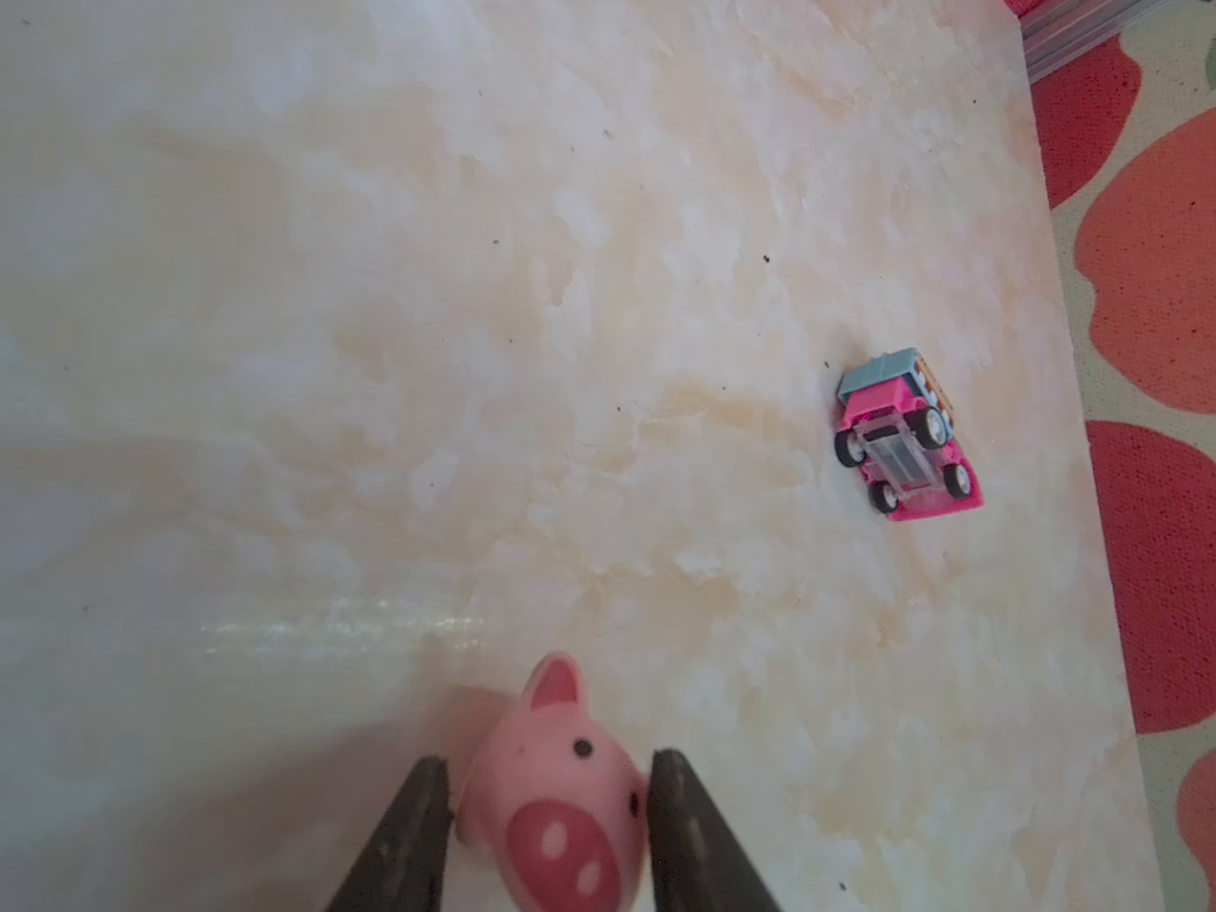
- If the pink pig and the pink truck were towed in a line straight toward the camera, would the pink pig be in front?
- yes
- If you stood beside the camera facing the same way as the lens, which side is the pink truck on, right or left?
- right
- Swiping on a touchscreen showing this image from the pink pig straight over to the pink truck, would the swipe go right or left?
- right
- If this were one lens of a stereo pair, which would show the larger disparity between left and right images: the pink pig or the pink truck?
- the pink pig
